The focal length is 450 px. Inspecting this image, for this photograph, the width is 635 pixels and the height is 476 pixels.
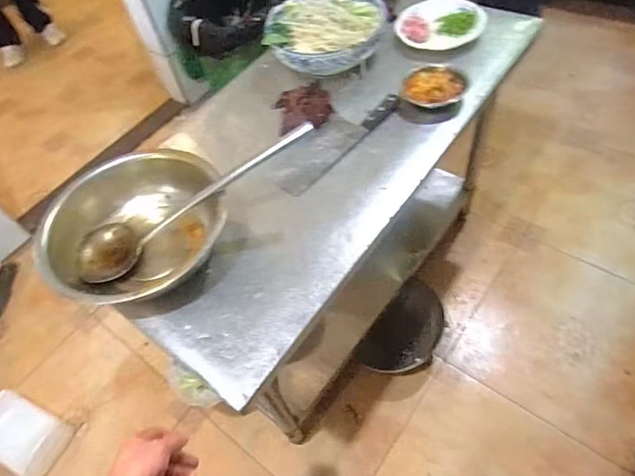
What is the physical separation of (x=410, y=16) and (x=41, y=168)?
196.4 cm

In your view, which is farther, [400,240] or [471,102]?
[400,240]

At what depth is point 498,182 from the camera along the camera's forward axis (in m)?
1.78

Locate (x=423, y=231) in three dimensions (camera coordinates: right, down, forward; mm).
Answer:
(380, -24, 1638)

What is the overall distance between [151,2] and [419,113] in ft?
5.33

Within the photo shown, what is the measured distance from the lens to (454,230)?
179.2 cm

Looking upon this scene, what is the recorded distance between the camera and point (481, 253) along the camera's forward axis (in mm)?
1767

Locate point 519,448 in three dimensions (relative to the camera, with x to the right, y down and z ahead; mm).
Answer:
(613, 641, 1388)

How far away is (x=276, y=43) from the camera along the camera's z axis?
1105mm

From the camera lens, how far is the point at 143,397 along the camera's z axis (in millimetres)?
1567

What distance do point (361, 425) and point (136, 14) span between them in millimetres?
1964

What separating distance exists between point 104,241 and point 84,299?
0.12 meters

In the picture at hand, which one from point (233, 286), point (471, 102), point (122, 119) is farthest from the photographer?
point (122, 119)

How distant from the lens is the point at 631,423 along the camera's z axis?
142.2 cm

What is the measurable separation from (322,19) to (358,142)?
321 mm

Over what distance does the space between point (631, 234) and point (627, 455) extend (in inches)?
41.17

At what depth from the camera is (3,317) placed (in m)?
1.71

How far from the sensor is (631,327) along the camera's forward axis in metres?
1.58

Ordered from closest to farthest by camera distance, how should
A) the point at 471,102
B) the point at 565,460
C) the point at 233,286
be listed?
1. the point at 233,286
2. the point at 471,102
3. the point at 565,460

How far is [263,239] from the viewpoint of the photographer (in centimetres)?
89.2

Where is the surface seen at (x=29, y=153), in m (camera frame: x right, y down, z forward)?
(-1.478, -0.434, 2.292)

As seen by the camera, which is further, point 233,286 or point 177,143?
point 177,143

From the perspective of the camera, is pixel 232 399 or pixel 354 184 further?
pixel 354 184
